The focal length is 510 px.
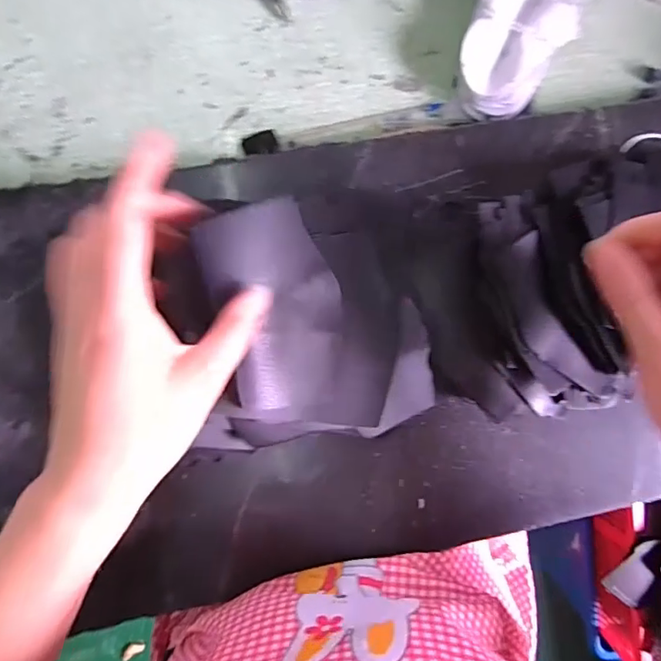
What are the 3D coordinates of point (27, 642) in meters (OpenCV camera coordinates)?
(-0.123, 0.129, 0.228)

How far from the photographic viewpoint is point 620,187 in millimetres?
326

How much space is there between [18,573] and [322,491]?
0.586ft

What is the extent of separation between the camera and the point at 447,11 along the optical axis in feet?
1.281

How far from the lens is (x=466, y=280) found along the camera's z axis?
0.333 metres

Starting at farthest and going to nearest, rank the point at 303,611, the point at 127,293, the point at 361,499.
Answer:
the point at 361,499, the point at 303,611, the point at 127,293

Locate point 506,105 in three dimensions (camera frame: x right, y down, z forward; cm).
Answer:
(13.1, -16.5, 36.9)

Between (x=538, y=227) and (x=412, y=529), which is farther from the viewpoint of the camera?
(x=412, y=529)

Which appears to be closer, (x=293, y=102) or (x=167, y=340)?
(x=167, y=340)

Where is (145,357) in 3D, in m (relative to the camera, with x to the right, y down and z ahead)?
(-0.076, 0.012, 0.229)

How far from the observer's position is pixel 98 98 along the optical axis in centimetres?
39.8

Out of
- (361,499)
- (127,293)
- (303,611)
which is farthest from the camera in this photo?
(361,499)

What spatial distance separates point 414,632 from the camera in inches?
10.13

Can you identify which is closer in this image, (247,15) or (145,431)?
(145,431)

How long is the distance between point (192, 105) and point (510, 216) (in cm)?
24.2

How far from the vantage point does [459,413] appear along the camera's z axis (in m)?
0.361

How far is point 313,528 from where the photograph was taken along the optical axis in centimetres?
36.1

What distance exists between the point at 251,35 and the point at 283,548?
371mm

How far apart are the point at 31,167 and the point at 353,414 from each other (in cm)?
28.7

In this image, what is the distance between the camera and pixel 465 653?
24.6cm

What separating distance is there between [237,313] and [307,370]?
65 mm

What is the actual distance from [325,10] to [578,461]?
0.387 meters

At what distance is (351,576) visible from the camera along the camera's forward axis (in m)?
0.341
